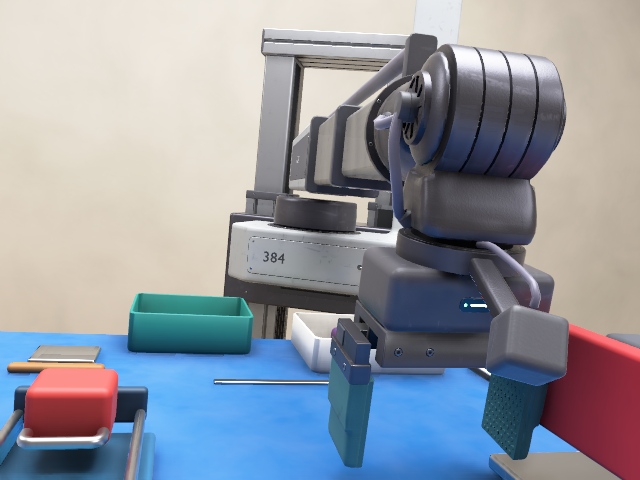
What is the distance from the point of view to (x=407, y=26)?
2169 mm

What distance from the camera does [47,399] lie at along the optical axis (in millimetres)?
284

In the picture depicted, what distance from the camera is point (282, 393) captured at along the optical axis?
0.472 metres

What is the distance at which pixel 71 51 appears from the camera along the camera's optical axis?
1893 mm

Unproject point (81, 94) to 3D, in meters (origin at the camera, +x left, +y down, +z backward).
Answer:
(0.810, -0.494, -1.914)

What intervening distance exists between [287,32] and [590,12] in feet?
6.011

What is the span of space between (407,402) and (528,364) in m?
0.287

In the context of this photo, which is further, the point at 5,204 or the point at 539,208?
the point at 539,208

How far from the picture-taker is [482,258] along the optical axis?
0.280 metres

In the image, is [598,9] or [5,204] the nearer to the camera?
[5,204]

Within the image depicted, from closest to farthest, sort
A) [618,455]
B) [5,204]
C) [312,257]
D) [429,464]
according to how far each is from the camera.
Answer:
[618,455], [429,464], [312,257], [5,204]

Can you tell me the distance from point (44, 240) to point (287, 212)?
1348mm

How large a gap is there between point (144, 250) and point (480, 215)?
6.140ft

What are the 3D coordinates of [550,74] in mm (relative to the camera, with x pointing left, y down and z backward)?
(-112, -80, -274)

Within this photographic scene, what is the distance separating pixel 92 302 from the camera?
1.991m

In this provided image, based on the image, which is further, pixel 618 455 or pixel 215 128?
pixel 215 128

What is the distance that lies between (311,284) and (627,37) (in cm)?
223.1

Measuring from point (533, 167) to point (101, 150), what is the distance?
1893 mm

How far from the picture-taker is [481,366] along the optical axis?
0.305m

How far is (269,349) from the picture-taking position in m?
0.599

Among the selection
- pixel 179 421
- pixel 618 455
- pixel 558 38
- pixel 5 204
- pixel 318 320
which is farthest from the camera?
pixel 558 38

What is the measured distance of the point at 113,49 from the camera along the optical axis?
1.924m

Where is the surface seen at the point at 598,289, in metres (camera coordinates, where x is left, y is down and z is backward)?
(-1.238, 0.220, -2.505)
